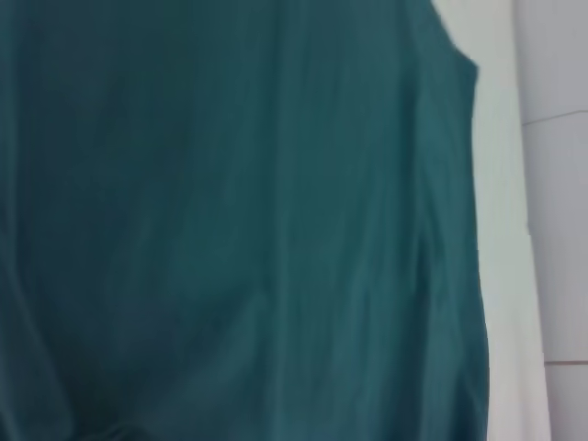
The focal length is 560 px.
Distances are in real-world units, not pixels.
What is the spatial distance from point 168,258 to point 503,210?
585mm

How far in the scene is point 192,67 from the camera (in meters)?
0.248

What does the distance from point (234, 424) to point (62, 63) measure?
14.8cm

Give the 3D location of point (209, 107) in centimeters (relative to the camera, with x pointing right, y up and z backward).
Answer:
(-3.5, 5.3, -25.4)

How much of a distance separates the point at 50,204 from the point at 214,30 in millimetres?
127

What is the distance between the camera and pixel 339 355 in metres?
0.316

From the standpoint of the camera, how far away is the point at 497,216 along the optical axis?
0.681 meters

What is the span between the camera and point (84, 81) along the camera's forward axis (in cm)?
19.8

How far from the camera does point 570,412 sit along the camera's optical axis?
78.6 cm

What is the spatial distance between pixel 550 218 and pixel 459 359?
0.479 m

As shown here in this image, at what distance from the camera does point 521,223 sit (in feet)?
2.583

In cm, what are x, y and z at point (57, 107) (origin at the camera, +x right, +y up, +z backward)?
(-7.6, 3.9, -18.7)

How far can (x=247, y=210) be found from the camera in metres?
0.265

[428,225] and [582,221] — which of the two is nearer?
[428,225]

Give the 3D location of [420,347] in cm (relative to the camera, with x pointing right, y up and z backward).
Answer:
(9.2, -8.7, -39.3)

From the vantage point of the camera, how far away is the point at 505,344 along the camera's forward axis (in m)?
0.623

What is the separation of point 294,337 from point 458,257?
0.902ft

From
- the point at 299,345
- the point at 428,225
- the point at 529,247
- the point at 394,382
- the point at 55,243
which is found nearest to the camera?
the point at 55,243

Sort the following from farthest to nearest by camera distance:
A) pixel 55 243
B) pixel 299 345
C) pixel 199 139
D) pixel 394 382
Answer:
pixel 394 382 → pixel 299 345 → pixel 199 139 → pixel 55 243

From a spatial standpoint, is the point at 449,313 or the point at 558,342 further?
the point at 558,342

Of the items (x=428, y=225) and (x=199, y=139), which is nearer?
(x=199, y=139)

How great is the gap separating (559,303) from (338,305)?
2.044 feet

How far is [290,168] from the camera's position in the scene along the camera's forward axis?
0.994 feet
